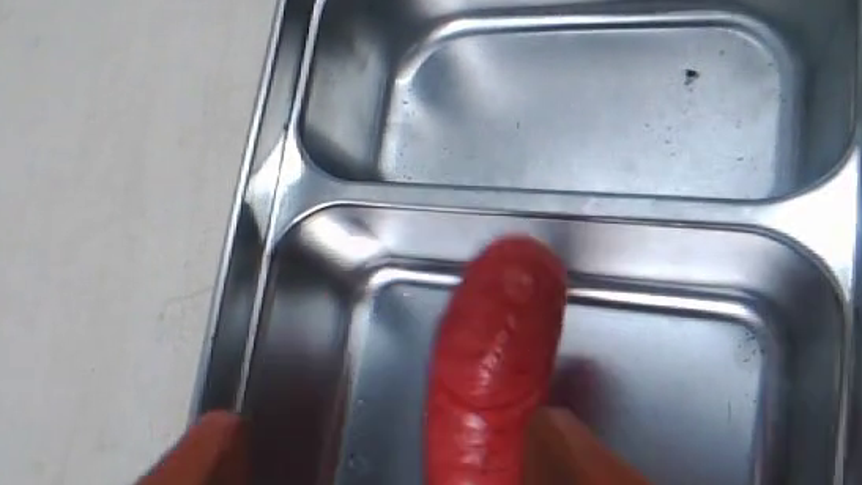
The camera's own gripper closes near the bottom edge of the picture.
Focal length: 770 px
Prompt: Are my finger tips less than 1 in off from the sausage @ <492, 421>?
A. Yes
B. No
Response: B

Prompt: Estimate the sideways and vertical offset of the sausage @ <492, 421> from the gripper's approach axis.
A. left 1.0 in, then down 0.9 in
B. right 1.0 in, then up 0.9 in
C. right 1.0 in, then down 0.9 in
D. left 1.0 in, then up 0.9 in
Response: C

